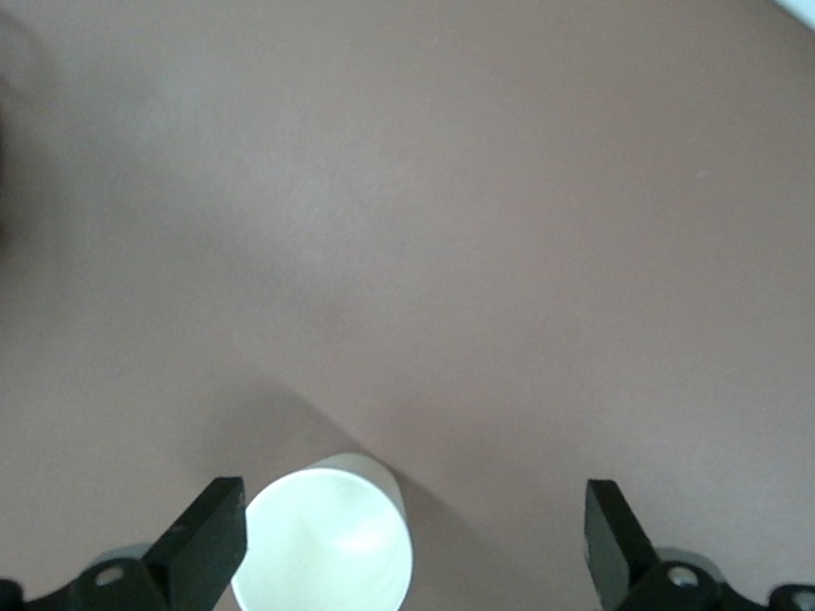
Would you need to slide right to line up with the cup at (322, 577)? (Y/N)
N
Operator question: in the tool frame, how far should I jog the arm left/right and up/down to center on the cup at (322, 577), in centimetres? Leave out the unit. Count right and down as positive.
[-4.9, 7.6]
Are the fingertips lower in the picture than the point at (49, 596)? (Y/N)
N
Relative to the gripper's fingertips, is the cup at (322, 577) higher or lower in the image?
lower
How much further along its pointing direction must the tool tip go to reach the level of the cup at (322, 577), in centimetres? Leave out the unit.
9.2
